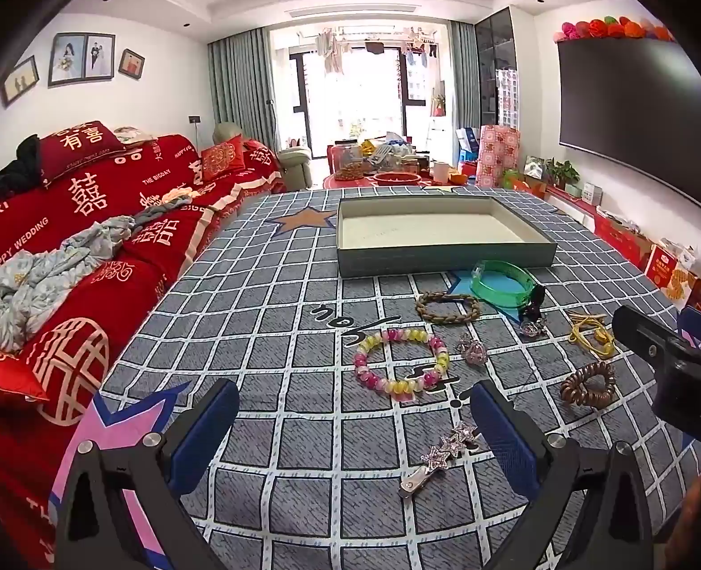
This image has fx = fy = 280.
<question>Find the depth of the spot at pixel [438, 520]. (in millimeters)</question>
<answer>Approximately 101 millimeters</answer>
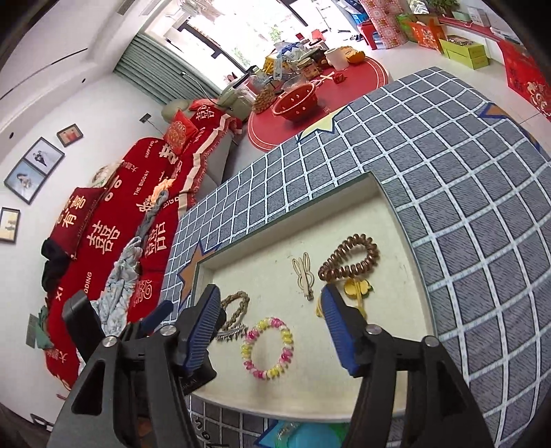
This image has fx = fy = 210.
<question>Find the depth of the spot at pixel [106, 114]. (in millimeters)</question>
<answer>Approximately 1769 millimeters</answer>
